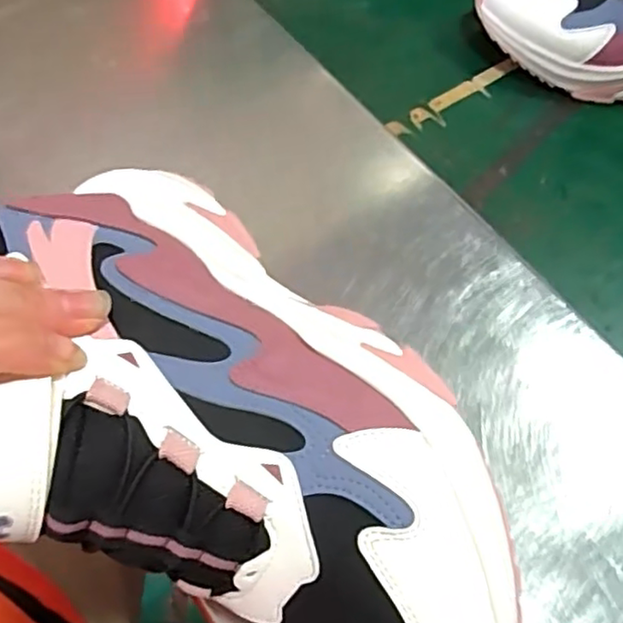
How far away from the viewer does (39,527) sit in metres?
0.19

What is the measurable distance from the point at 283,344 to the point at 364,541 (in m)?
0.07

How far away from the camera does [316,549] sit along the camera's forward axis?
20.4 cm

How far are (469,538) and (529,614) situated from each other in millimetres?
102

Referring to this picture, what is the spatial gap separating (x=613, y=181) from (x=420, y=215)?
14.5 centimetres

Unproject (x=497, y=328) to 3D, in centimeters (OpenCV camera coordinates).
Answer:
(9.8, 1.1, 34.4)

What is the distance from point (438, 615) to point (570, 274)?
26.4 centimetres

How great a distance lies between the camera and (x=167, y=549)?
0.20 metres

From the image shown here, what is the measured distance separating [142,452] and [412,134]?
32.2 cm

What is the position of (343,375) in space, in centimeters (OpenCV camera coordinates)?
(1.1, 2.3, 22.6)

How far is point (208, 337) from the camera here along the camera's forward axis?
229 mm

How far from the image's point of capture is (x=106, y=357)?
0.701ft

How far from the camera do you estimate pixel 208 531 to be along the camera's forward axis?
8.04 inches

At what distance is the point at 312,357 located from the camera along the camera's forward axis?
0.755 feet

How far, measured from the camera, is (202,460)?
206 mm

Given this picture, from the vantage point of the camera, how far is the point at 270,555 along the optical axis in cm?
20.8

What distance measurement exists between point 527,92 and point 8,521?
0.43 metres

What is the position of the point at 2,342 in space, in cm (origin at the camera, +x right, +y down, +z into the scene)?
(-8.5, 1.0, 18.5)
